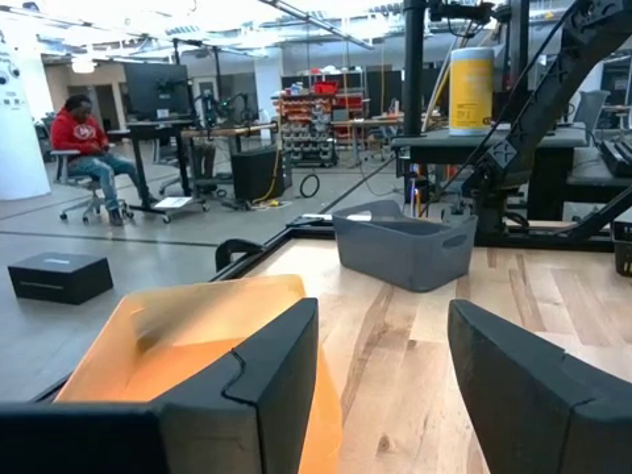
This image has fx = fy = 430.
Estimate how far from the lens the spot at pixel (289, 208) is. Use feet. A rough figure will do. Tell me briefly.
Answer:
Maybe 12 ft.
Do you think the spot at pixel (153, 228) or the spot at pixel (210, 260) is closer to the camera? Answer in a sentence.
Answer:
I'd say the spot at pixel (210, 260).
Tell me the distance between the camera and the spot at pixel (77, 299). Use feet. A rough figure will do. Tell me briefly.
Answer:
Looks like 8 ft.
